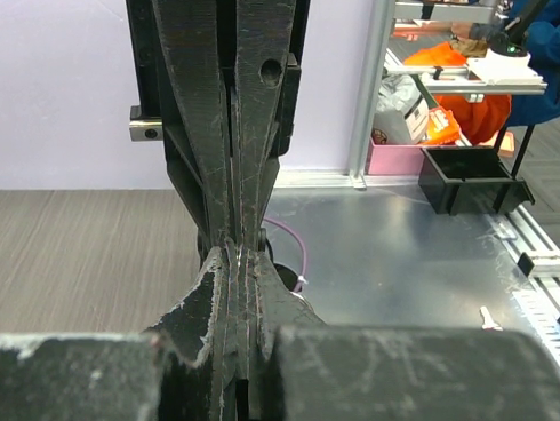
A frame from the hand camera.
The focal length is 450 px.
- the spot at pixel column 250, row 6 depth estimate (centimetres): 14.9
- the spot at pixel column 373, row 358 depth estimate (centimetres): 3.4
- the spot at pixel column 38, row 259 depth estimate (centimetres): 68.9
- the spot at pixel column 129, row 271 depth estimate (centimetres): 68.1
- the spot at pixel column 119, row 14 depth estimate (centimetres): 69.3
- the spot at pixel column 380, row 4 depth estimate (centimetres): 71.5
